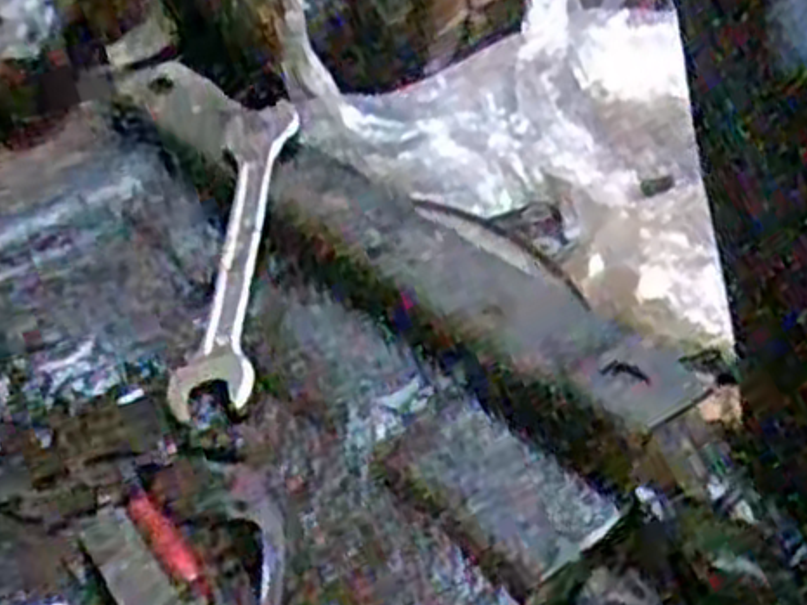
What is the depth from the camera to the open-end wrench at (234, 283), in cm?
34.1
